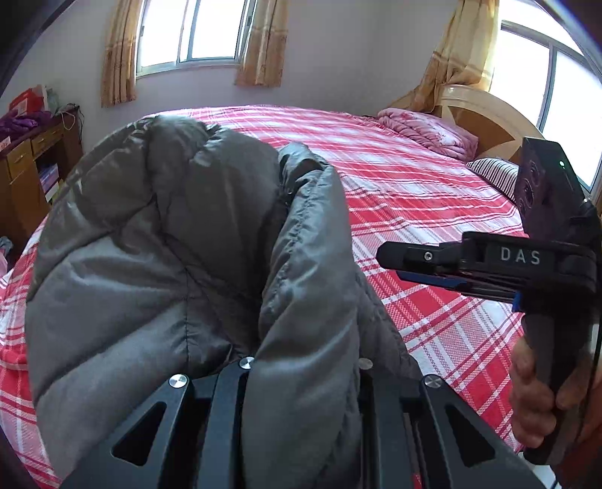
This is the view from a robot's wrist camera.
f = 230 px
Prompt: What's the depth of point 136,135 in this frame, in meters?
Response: 0.130 m

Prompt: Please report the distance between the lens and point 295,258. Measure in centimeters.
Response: 10.2 cm

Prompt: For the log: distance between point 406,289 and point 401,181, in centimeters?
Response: 36.5 cm

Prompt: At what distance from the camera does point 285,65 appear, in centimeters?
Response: 153.1 cm

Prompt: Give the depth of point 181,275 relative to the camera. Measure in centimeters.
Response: 14.9 cm

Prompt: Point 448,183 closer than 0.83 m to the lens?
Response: yes

